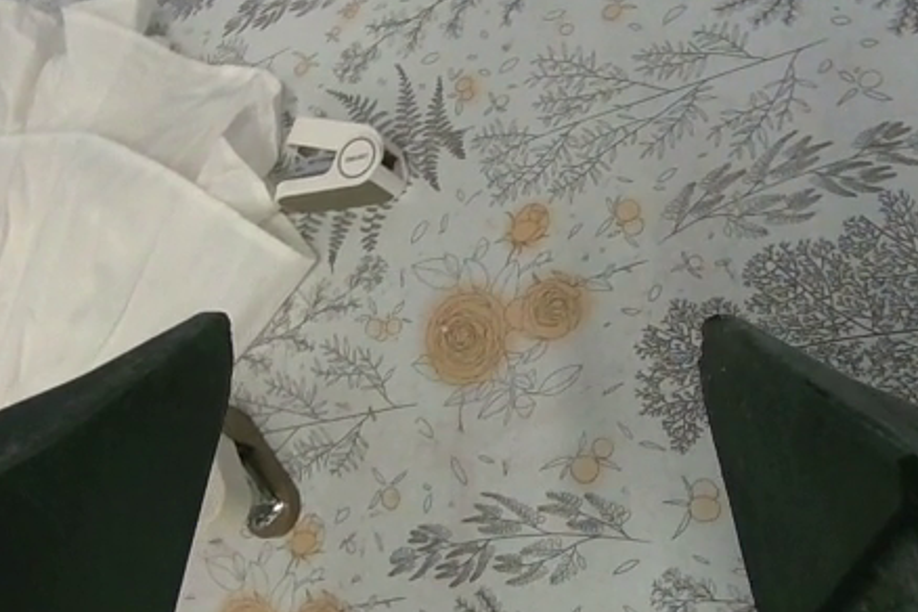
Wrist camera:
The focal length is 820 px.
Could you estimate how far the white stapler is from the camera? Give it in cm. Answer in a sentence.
In this image, the depth of the white stapler is roughly 38cm.

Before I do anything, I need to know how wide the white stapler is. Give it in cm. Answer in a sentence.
To fit around the white stapler, the fingers should spread 6cm.

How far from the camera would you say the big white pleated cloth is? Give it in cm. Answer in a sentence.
Seen from the camera, the big white pleated cloth lies at a depth of 46cm.

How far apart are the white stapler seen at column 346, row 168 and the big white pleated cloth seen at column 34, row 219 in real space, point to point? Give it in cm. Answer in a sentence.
From the white stapler seen at column 346, row 168 to the big white pleated cloth seen at column 34, row 219 it is 21cm.

